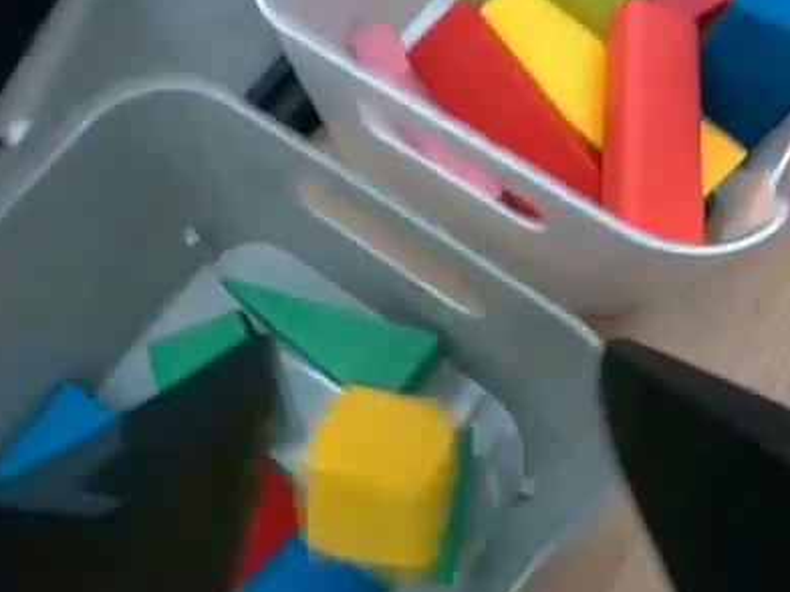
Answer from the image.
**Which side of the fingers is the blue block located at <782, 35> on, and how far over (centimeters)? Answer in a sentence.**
Lining my fingers up with the blue block located at <782, 35> takes a sideways move of 9.3 cm right.

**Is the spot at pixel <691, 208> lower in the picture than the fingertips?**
Nope.

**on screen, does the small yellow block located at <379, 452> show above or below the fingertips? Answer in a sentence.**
The small yellow block located at <379, 452> appears below the fingertips in the shot.

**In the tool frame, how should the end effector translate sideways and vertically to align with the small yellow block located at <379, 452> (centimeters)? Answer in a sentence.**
Aligning the claw with the small yellow block located at <379, 452> in the end effector's frame takes 1.0 cm left and 2.7 cm down.

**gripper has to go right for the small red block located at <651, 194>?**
Yep

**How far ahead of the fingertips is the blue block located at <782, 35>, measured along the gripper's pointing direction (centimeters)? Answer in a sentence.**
Projected onto the approach axis, the distance from the fingertips to the blue block located at <782, 35> comes to 7.9 cm.

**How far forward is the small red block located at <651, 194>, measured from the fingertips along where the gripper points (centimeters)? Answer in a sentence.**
Ignoring sideways offset, the small red block located at <651, 194> is ahead of the fingertips along the gripper's pointing direction by 5.9 cm.

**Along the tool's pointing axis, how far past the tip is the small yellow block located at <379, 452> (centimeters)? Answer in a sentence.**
The along-axis distance from the fingertips to the small yellow block located at <379, 452> works out to 1.7 cm.

